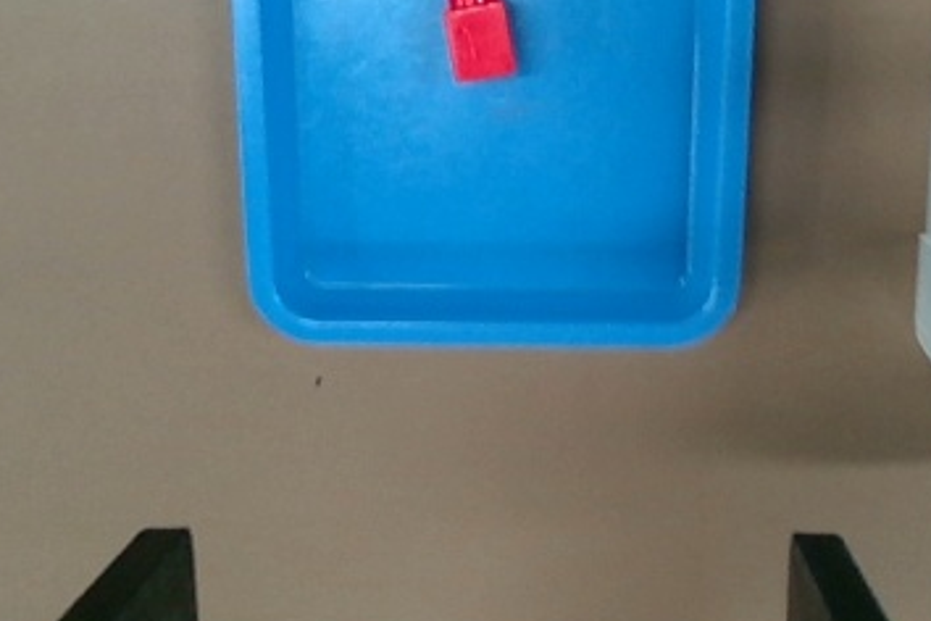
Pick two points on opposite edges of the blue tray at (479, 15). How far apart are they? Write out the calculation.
Physical size ≈ 26.4 cm
Edges: (235, 15), (753, 15)
Apparent size = 753 − 235 = 518 px
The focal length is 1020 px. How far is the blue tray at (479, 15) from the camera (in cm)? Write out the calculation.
Depth = focal length × physical size ÷ apparent size = 1020 × 26.4 ÷ 518 = 52.0 cm
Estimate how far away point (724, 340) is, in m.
0.585
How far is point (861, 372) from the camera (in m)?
0.590
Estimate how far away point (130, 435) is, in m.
0.595
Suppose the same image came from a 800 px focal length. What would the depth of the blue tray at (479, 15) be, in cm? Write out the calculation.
Depth = focal length × physical size ÷ apparent size = 800 × 26.4 ÷ 518 = 40.8 cm
